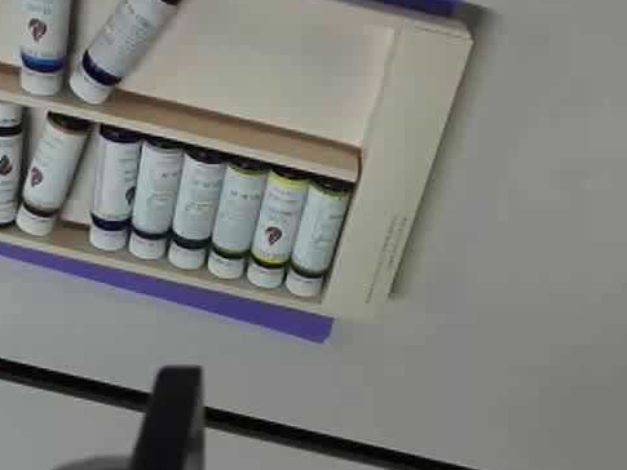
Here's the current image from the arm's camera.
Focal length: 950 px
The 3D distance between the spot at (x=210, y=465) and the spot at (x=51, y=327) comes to 15.6 cm.
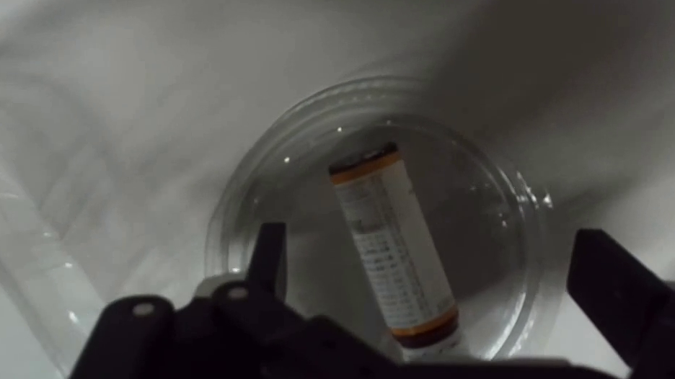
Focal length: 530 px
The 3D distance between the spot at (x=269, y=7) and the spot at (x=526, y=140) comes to 10.3 cm.
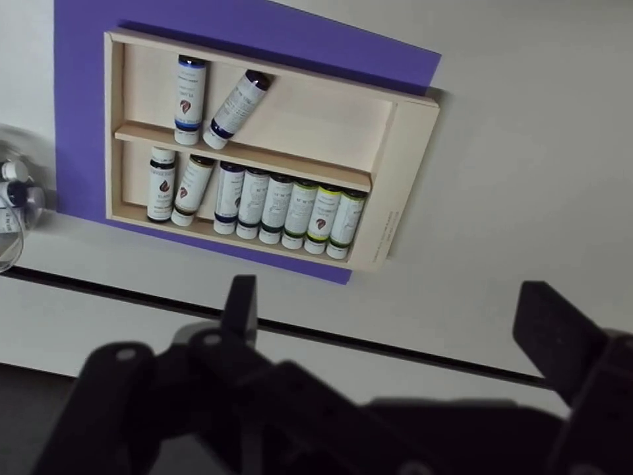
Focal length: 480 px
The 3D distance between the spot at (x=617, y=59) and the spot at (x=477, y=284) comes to 25.8 cm.
